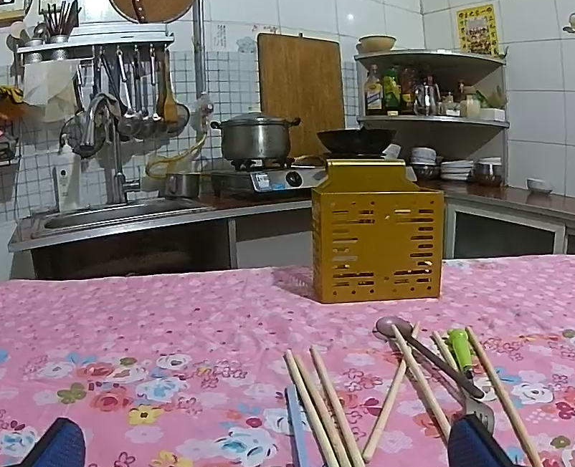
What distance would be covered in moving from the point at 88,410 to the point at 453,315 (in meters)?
0.372

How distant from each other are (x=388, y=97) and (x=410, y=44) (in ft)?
1.669

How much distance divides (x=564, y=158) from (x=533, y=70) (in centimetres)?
43.5

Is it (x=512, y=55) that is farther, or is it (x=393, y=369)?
(x=512, y=55)

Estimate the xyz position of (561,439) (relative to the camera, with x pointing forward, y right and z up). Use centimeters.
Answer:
(23.4, 18.8, -13.0)

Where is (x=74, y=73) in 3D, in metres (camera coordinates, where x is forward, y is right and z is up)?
(1.339, -0.719, 0.579)

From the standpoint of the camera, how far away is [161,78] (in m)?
1.569

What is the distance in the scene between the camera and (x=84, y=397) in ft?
1.011

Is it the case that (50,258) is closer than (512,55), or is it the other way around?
(50,258)

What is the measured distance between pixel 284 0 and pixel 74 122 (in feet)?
3.519

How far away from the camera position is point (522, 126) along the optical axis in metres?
1.855

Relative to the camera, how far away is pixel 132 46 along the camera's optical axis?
146.7 centimetres

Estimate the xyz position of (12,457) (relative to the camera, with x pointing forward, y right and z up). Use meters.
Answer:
(0.223, -0.182, -0.142)

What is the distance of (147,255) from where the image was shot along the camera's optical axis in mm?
1201

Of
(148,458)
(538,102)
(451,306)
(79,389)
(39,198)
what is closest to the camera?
(148,458)

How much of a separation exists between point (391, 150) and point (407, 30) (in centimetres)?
78.5

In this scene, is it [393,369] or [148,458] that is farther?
[393,369]

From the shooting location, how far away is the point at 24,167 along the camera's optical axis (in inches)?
55.35

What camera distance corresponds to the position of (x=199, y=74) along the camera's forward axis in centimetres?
167.0

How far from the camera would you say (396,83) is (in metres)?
1.987

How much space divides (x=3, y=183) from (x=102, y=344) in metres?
1.323

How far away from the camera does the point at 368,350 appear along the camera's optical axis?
15.03 inches

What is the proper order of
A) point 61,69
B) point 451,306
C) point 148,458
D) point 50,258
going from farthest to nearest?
point 61,69, point 50,258, point 451,306, point 148,458
